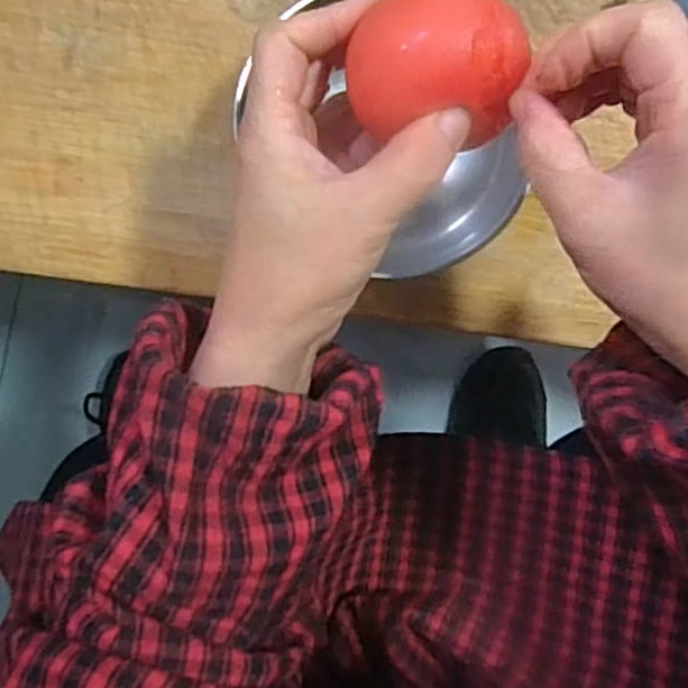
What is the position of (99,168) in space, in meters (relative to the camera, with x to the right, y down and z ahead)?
(-0.130, -0.095, 0.376)

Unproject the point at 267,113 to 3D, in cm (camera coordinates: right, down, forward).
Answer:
(-2.7, -8.2, 24.7)

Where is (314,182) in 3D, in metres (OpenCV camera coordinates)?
(-0.010, -0.057, 0.247)

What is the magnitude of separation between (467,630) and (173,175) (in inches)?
11.44

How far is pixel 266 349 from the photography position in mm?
257

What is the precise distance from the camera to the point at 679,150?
0.205 m

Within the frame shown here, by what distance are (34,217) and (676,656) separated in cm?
39.4

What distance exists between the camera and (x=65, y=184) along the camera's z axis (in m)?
0.374

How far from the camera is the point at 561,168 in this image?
0.230 metres

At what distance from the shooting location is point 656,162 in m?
0.209

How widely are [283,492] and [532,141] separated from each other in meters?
0.152

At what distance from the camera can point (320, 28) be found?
249mm

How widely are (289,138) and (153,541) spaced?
0.144 metres

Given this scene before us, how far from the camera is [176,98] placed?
0.378m

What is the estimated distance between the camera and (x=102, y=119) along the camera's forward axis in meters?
0.376

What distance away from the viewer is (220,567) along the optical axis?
0.255 metres
